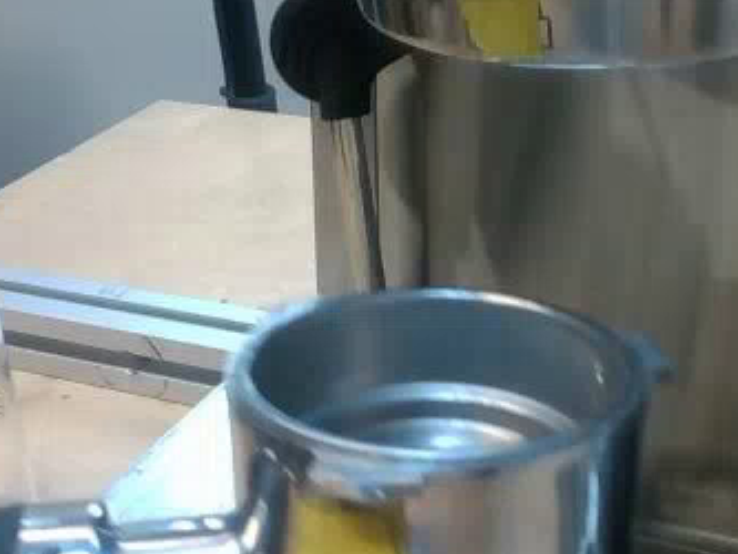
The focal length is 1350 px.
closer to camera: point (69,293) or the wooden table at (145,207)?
Checking point (69,293) against the wooden table at (145,207), the one with less depth is point (69,293).
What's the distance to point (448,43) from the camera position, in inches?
The distance between the lens and point (448,43) is 7.8 in.
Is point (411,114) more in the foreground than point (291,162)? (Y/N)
Y
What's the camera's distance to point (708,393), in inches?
The camera sees point (708,393) at a depth of 12.2 in.
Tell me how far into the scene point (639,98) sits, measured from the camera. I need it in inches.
Point (639,98) has a depth from the camera of 11.3 in.
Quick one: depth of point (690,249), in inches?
Point (690,249) sits 11.7 in from the camera.
